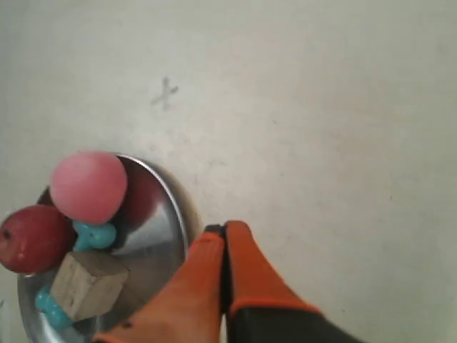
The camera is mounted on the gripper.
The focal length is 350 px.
If I nudge the red ball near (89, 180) horizontally to increase its separation from the gripper, does it move right or left? left
From the camera's view, if the gripper moved a little rightward, would the space between it and the red ball get larger or smaller? larger
To slide the plate near (151, 244) toward the centre of the photo, which side of it should you push on, right or left? left
Would the plate near (151, 244) get closer to the centre if the camera's view shifted right? no
